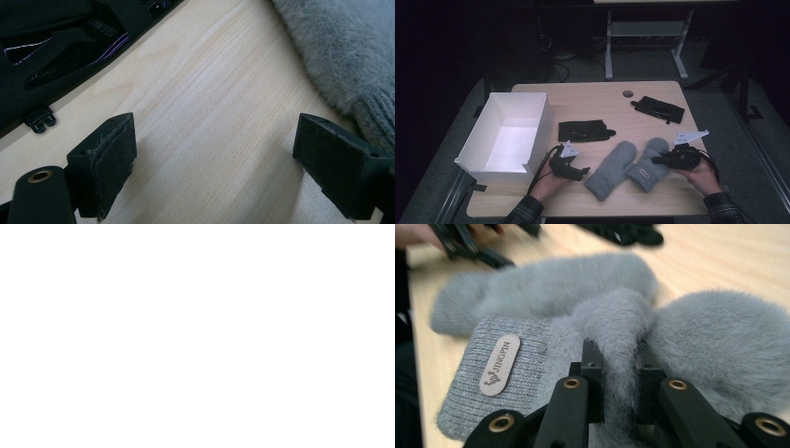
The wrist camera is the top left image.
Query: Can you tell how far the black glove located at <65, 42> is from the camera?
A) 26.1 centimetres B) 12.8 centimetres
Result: B
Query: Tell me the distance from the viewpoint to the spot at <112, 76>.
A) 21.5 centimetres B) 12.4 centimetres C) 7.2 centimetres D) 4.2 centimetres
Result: B
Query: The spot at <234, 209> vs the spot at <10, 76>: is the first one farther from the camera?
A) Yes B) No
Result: B
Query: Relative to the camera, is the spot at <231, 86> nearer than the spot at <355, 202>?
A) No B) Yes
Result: A
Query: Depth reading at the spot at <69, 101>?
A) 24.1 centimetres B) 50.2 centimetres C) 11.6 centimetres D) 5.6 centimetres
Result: C
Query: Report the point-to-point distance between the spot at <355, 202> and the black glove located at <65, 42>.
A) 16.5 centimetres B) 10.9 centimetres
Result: A
